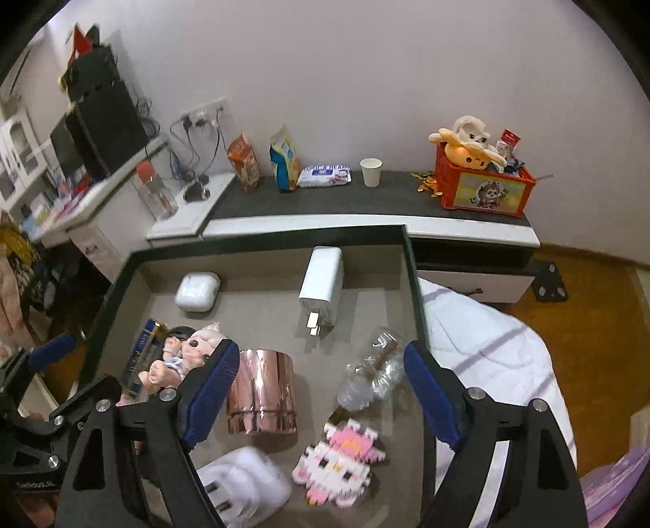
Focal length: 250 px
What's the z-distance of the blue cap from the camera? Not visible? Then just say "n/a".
n/a
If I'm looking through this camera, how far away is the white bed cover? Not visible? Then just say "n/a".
Around 15.7 cm
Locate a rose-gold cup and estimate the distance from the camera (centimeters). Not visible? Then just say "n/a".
(x=262, y=392), 13.2 cm
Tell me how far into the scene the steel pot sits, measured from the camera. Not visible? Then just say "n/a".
n/a
